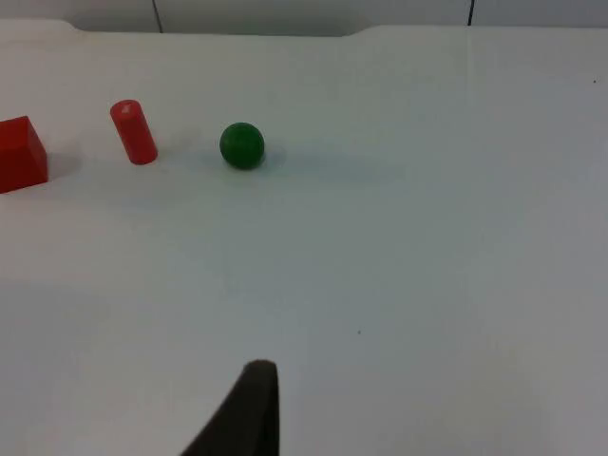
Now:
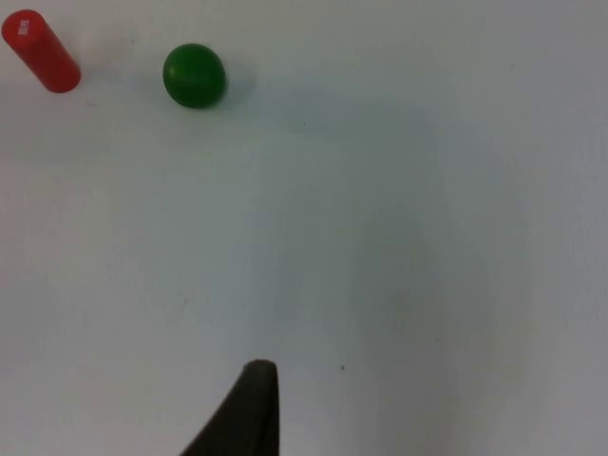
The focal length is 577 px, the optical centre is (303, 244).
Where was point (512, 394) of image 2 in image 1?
[502, 349]
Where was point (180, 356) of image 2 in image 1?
[225, 328]
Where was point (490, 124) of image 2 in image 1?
[464, 174]
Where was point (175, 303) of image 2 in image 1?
[222, 292]
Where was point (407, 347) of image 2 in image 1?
[411, 318]
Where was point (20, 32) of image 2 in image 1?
[123, 111]
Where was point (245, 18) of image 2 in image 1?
[278, 119]
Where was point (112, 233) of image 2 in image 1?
[175, 248]
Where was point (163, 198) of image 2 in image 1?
[215, 225]
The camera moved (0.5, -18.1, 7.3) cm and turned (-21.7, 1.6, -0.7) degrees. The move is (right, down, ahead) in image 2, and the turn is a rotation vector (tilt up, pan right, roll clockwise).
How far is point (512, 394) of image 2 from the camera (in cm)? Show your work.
Same point in image 1: (502, 349)
Lens distortion: small
With the camera's turn undone = (502, 349) rotated by (21.7, -1.6, 0.7) degrees = (485, 130)
Disparity in y = 130 - 394 = -264 px
Pixels from centre = 130 - 244 = -114 px
Depth = (focal length * move down - pixels from centre * move ahead) / disparity = (577 * (-18.1) - (-114) * 7.3) / (-264) = (-10443.7 - (-832.2)) / (-264) = -9611.5 / (-264) = 36.4 cm
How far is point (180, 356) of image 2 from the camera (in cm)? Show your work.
Same point in image 1: (225, 328)
Lens distortion: small
With the camera's turn undone = (225, 328) rotated by (21.7, -1.6, 0.7) degrees = (207, 105)
Disparity in y = 105 - 356 = -251 px
Pixels from centre = 105 - 244 = -139 px
Depth = (focal length * move down - pixels from centre * move ahead) / disparity = (577 * (-18.1) - (-139) * 7.3) / (-251) = (-10443.7 - (-1014.7)) / (-251) = -9429 / (-251) = 37.6 cm
